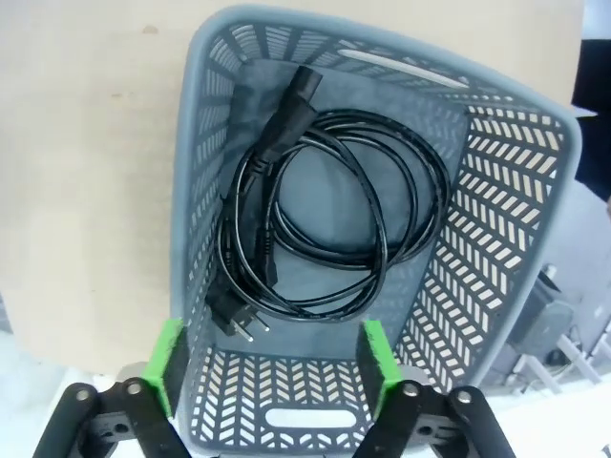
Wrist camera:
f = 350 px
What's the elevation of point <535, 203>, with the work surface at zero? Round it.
About 10 cm

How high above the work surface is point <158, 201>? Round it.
About 0 cm

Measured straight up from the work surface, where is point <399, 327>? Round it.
About 0 cm

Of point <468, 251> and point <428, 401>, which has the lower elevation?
Point <468, 251>

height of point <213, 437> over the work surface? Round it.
About 11 cm

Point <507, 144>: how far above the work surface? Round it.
About 6 cm

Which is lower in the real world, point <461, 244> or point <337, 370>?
Point <337, 370>

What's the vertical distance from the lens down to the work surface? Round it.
About 28 cm

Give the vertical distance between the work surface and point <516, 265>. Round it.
About 11 cm

